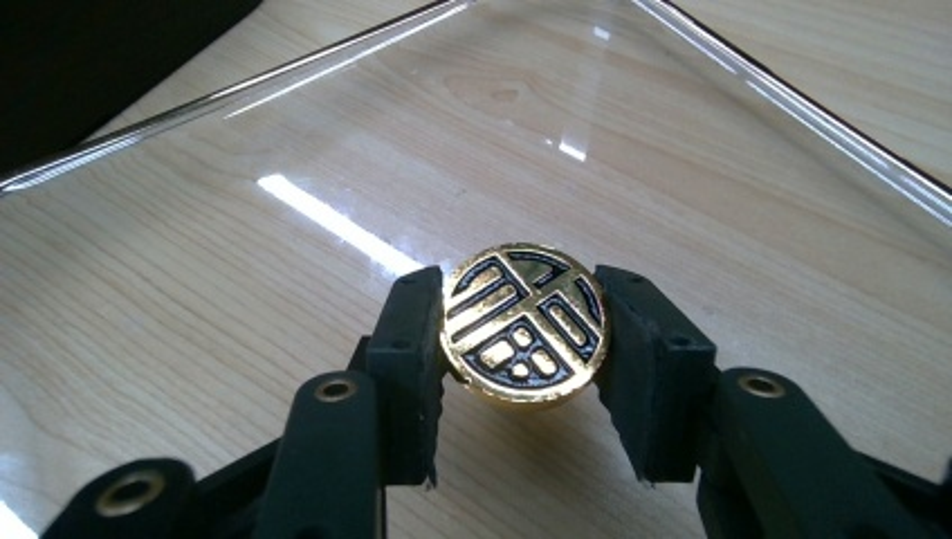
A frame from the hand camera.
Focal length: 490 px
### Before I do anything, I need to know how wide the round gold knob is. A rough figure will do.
3 centimeters

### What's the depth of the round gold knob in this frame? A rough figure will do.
8 centimeters

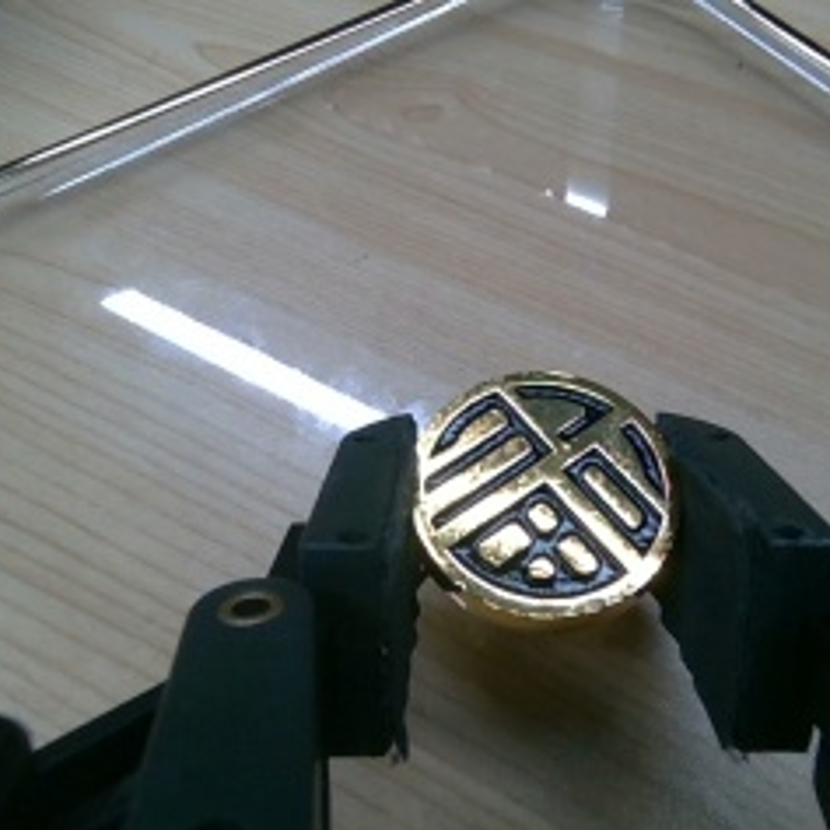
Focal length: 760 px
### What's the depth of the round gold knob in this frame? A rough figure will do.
8 centimeters

